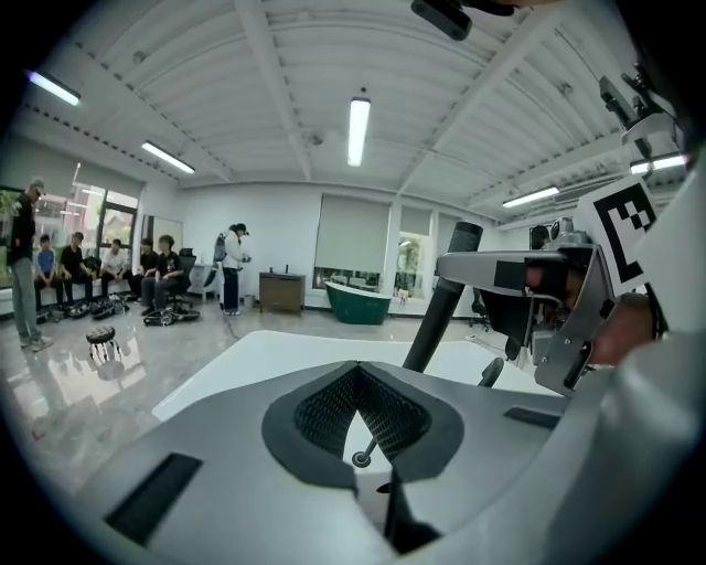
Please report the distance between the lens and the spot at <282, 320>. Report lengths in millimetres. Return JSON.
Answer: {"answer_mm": 2649}
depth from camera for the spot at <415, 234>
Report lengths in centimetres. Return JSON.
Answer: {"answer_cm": 364.3}
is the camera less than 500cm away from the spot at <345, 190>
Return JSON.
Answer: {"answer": true}
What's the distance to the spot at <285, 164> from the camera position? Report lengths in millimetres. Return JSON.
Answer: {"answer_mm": 2765}
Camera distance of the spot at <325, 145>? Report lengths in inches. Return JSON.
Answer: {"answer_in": 86.8}
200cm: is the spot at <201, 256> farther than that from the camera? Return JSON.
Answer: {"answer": true}
